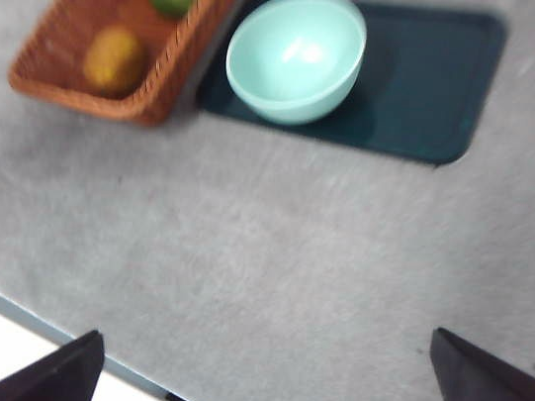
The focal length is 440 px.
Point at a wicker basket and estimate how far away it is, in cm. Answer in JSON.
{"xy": [155, 94], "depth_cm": 40.4}
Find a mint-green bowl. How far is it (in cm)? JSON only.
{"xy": [296, 56], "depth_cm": 43.1}
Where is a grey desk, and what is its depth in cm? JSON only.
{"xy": [269, 258], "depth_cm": 37.7}
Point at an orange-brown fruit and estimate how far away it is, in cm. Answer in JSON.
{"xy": [113, 58], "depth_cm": 43.9}
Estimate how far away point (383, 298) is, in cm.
34.1
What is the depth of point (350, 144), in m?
0.392
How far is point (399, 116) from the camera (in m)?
0.389
